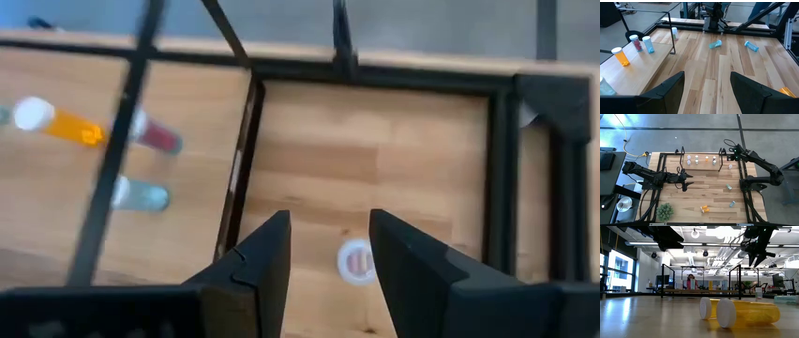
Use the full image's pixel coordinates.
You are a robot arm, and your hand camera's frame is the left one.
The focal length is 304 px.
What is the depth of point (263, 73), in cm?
32.1
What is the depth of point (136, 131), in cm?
23.3
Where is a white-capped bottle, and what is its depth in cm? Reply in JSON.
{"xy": [356, 261], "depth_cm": 28.4}
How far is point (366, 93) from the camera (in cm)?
31.7
